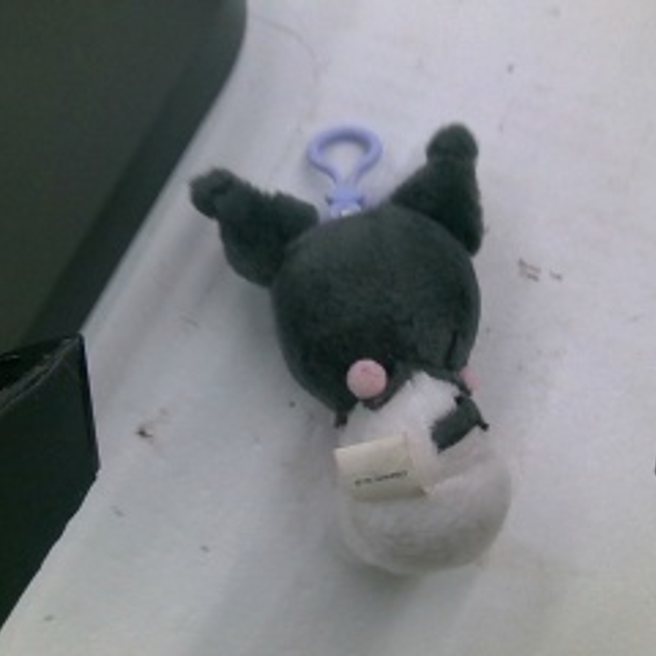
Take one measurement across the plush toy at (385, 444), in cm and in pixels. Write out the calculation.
Physical size ≈ 9.7 cm
Edge pixels: (343, 219), (409, 573)
Apparent size = √((409 − 343)² + (573 − 219)²) = 360 px
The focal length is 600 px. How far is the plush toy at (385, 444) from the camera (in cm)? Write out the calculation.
Distance = focal length × physical size / apparent size = 600 × 9.7 / 360 = 16.2 cm
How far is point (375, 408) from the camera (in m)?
0.151
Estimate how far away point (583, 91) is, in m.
0.228
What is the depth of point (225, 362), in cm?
20.9
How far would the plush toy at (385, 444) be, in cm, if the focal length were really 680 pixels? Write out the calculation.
Distance = focal length × physical size / apparent size = 680 × 9.7 / 360 = 18.3 cm
